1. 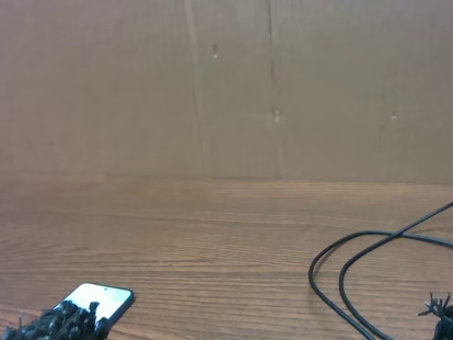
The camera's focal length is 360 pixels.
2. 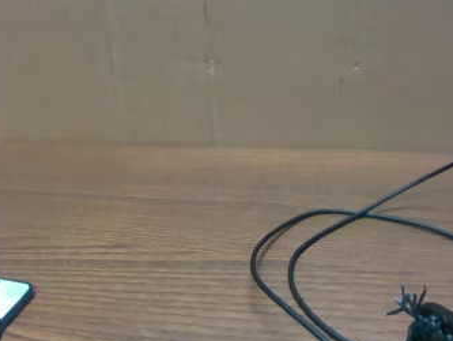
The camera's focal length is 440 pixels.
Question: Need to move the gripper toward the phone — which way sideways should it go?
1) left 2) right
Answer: 1) left

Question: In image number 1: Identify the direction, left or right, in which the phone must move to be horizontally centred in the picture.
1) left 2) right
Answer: 2) right

